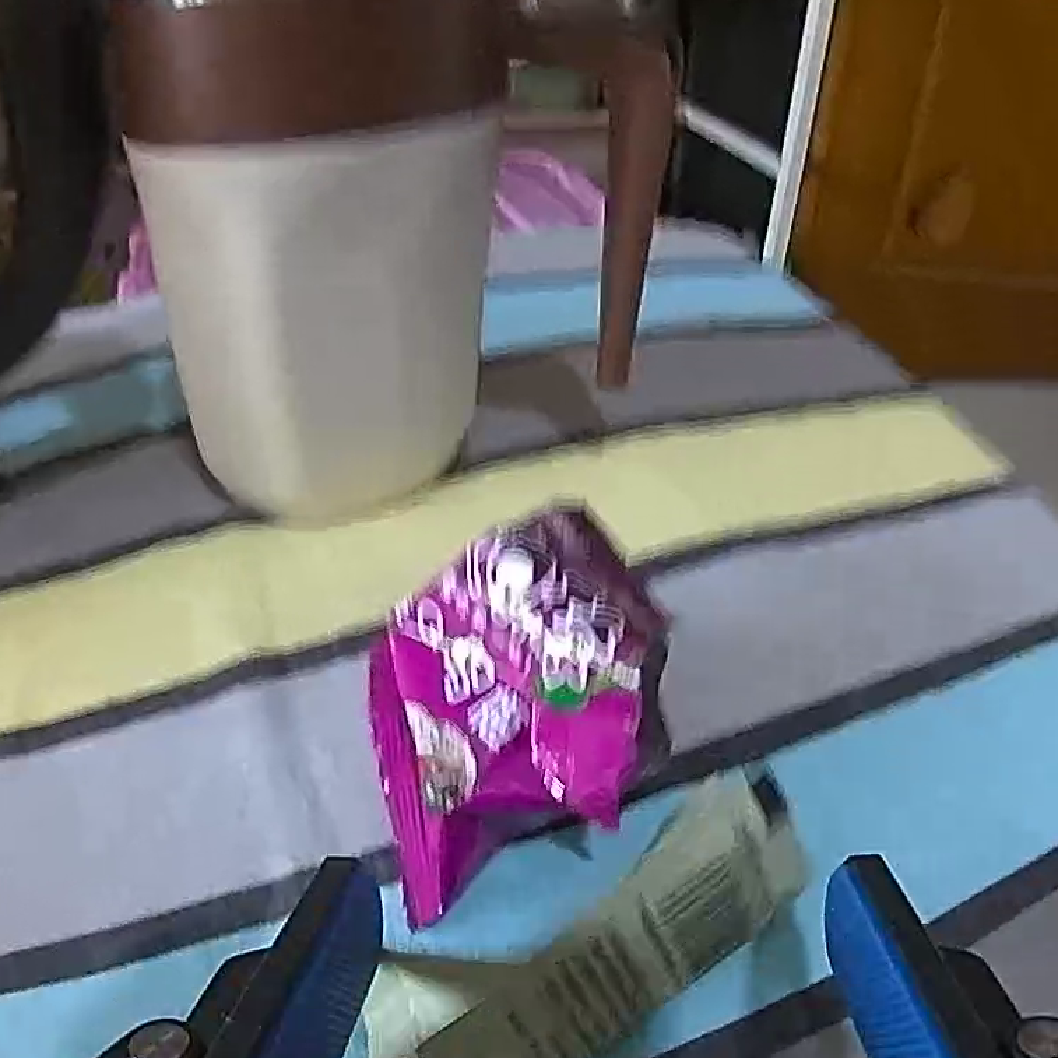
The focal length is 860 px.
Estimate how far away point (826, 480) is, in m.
0.230
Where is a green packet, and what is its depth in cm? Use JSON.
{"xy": [467, 1039], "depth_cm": 10.2}
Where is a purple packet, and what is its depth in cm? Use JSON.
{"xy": [515, 679], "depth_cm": 13.0}
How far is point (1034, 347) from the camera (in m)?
1.328
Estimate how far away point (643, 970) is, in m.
0.118
